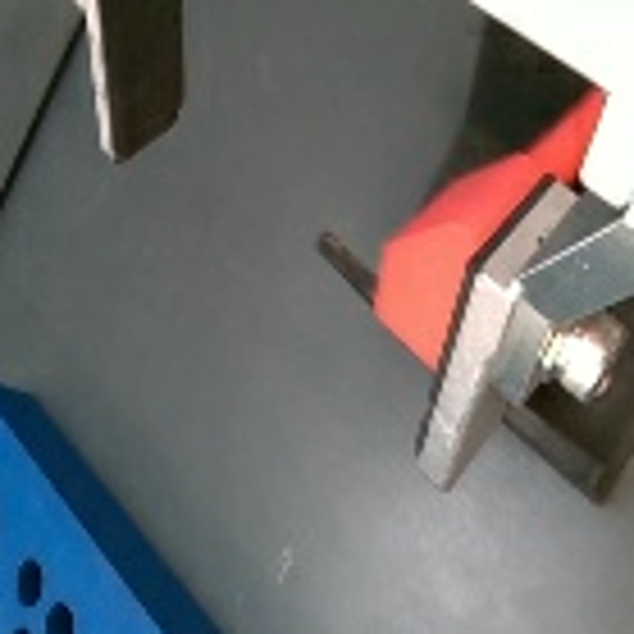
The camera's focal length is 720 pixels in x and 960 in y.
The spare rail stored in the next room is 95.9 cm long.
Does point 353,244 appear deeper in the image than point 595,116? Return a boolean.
True

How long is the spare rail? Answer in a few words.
95.9 cm long

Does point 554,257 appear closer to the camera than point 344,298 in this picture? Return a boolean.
True

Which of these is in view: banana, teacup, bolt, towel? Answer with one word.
Bolt

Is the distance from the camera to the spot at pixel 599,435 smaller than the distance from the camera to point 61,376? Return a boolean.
True

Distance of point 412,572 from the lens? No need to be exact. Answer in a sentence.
Point 412,572 sits 13 inches from the camera.

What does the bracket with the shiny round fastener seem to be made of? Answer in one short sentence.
It seems to be made of metal.

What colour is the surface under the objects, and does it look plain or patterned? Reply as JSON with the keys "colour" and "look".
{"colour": "grey", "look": "plain"}

